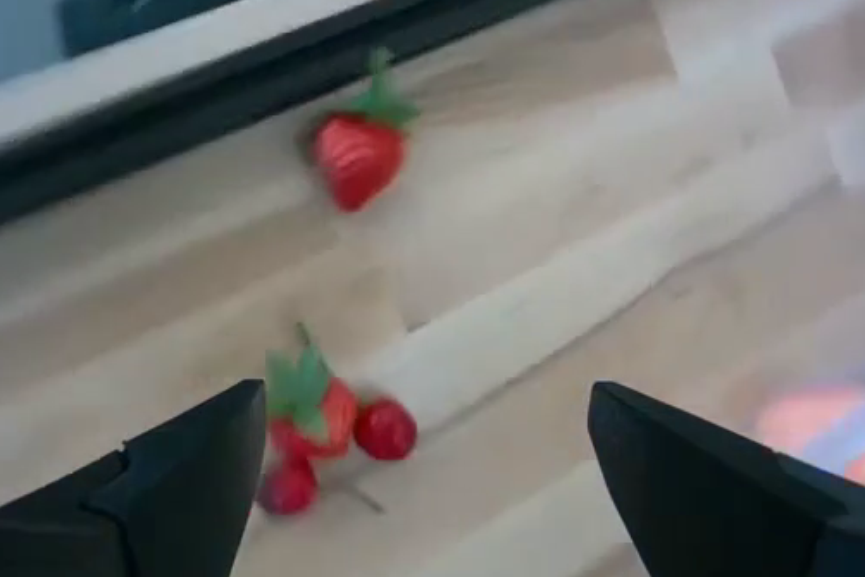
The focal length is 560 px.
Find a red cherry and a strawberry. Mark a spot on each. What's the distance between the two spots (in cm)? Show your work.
Red cherry: at (290, 484), depth ~ 21.5 cm
Strawberry: at (359, 135), depth ~ 21.1 cm
Offset in the image plane ~ 13.6 cm
Depth offset = 21.5 - 21.1 = 0.4 cm
Total distance = sqrt(offset in the image plane**2 + depth offset**2) = sqrt(13.6**2 + 0.4**2) = 13.6 cm
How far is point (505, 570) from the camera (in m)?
0.26
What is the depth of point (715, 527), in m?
0.07
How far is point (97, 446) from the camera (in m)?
0.22
